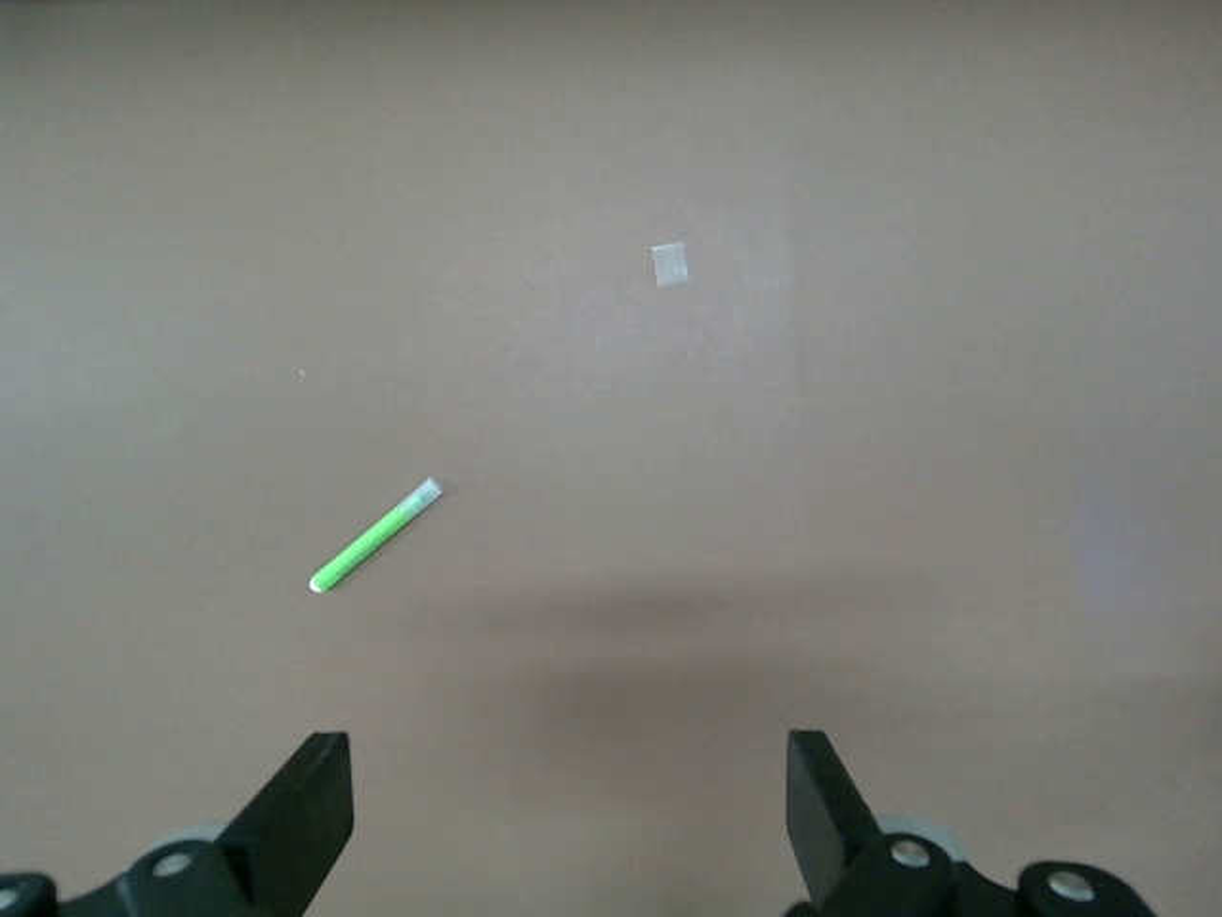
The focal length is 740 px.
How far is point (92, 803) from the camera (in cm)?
62.2
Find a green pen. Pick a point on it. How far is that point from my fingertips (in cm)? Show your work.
Where the fingertips would meet: at (570, 746), depth: about 16.4 cm
Green pen: at (379, 533), depth: about 58.3 cm
Forward = object depth - fingertip depth = 58.3 - 16.4 = 41.9 cm
Right of the fingertips: about -17.7 cm
Down from the fingertips: about -0.9 cm
Straight-line distance = sqrt(forward^2 + right^2 + down^2) = sqrt(41.9^2 + (-17.7)^2 + (-0.9)^2) = 45.5 cm
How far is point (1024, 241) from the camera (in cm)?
54.0
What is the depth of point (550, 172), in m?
0.563
